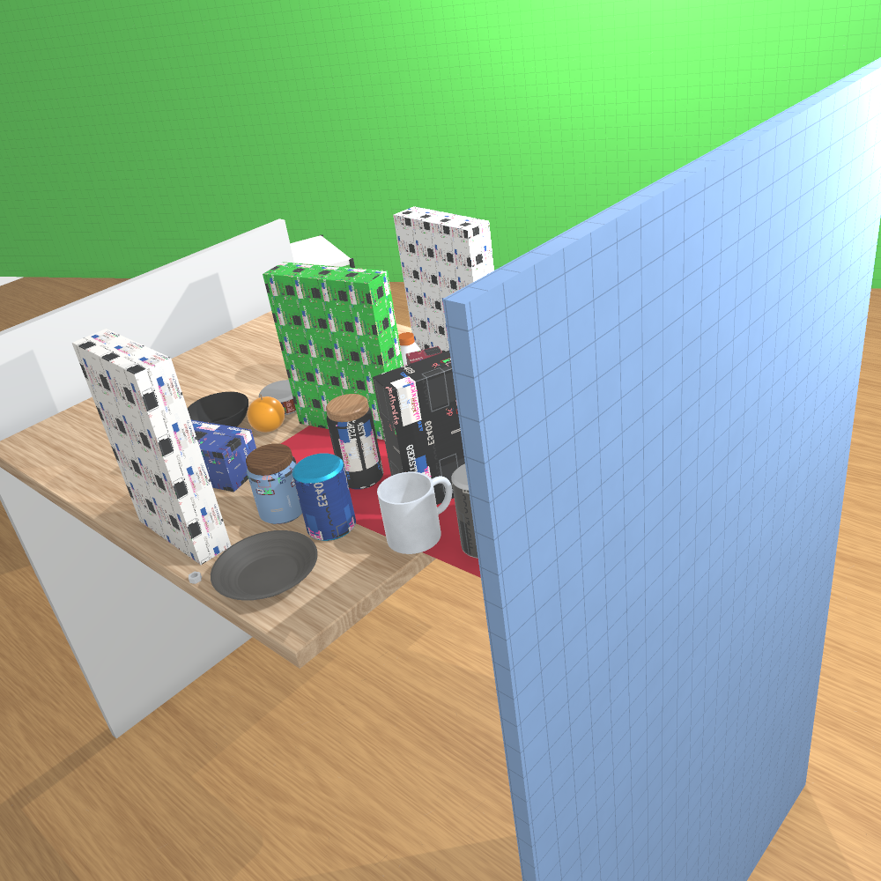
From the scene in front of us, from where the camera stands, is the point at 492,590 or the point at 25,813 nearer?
the point at 492,590

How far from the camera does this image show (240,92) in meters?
4.167

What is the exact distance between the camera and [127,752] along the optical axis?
2.052 m

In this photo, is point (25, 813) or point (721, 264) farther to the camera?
point (25, 813)

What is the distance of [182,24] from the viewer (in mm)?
4084

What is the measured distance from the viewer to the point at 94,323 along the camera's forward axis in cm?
177.4

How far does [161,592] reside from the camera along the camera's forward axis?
2.076 m

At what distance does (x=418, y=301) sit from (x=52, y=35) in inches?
145.54

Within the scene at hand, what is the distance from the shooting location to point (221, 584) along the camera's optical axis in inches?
47.42

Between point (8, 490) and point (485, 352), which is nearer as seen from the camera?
point (485, 352)

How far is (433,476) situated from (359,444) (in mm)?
130

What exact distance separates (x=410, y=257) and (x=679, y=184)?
0.942m

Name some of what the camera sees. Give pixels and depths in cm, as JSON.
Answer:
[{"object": "mug", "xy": [413, 517], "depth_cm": 120.4}, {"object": "bowl", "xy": [220, 409], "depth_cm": 165.5}]

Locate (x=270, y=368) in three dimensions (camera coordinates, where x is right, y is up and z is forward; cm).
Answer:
(-35.0, 14.8, 181.7)

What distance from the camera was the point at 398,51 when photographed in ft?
12.486

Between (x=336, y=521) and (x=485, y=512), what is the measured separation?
0.626 m

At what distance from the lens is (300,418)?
1.590m

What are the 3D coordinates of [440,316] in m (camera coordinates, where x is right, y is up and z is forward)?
(0.001, 0.232, 1.654)
